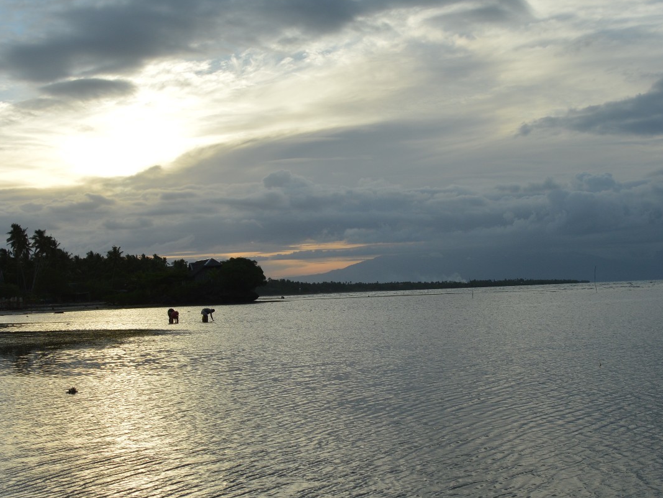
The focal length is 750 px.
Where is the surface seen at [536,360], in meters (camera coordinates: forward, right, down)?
(31.39, 8.64, 4.72)

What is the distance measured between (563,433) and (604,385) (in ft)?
25.4

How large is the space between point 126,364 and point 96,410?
1323 centimetres

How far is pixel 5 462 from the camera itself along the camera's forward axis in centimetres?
1495

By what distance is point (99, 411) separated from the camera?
21.0 metres

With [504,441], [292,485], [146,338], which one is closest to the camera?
[292,485]

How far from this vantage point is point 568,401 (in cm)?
2083

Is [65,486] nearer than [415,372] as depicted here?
Yes

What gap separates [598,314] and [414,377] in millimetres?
44686

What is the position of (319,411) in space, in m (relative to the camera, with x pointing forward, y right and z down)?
(20.29, -0.32, 4.43)

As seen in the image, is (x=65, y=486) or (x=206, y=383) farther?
(x=206, y=383)

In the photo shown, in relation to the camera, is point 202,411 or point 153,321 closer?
point 202,411

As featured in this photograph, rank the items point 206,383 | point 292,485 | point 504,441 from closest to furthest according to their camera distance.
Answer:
point 292,485
point 504,441
point 206,383

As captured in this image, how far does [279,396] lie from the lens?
23439mm

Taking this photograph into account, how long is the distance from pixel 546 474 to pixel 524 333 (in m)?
35.5

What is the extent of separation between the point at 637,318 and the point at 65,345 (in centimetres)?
4259

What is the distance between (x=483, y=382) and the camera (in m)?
25.0

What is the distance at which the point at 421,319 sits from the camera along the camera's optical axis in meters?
70.6

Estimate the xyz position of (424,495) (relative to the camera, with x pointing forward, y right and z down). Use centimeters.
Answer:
(1218, 152, 402)

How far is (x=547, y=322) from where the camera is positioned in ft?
194

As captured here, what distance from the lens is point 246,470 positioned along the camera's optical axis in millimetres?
14116

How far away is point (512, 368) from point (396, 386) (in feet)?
20.3

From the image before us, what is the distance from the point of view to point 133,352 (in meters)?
40.2
